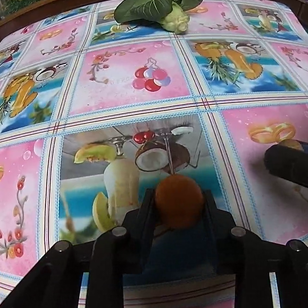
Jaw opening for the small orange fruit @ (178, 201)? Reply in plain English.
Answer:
26 millimetres wide.
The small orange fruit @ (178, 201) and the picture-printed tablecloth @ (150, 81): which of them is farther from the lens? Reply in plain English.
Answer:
The picture-printed tablecloth sits farther back.
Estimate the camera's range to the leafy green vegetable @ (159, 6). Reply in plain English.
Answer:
Approximately 234 millimetres.
